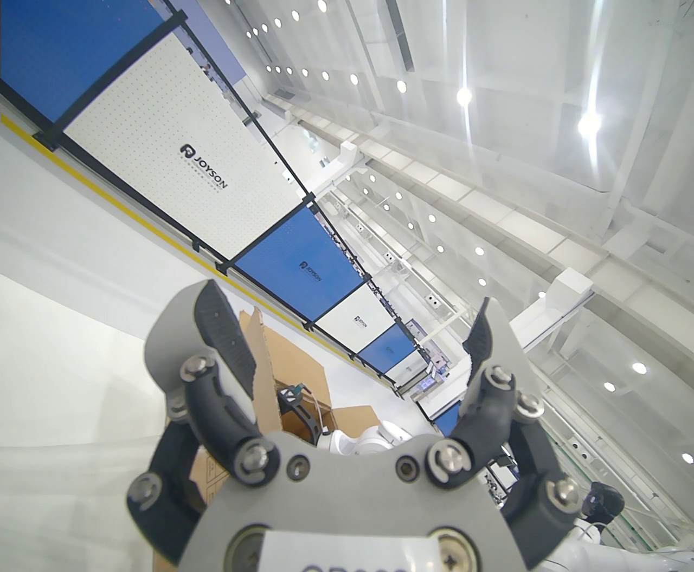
Work out how far the ceiling at x=488, y=136 is from the camera's viewpoint.
Answer: Around 26.2 feet.
From the camera, how far is the surface at x=254, y=188?
Answer: About 7.5 feet.
Estimate depth: the surface at x=325, y=128.
Answer: Estimated at 33.6 feet.
How far is the surface at x=601, y=152 located from the ceiling at x=488, y=136?
Answer: Somewhere around 10.1 feet.
What's the distance from my viewpoint to the surface at x=91, y=350?
Answer: It's 1.3 feet away.
For this photo, is the surface at x=258, y=158 or the surface at x=83, y=200 closer to the camera?
Answer: Looks like the surface at x=83, y=200.
